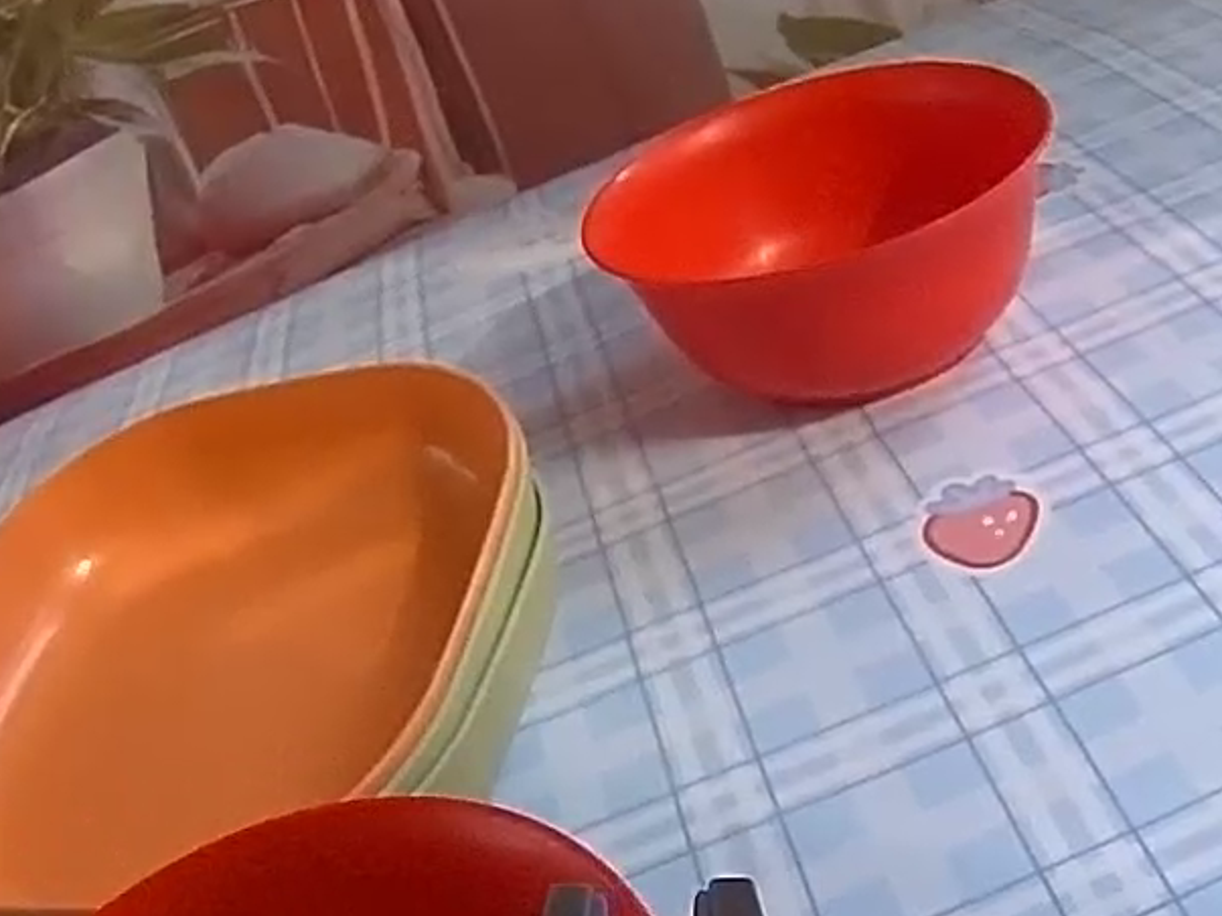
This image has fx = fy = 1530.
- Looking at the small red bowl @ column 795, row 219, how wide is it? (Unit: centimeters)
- Approx. 9.1 centimeters
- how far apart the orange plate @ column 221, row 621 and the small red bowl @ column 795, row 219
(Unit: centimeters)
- Approx. 18.5 centimeters
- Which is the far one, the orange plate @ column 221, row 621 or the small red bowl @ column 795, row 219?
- The small red bowl
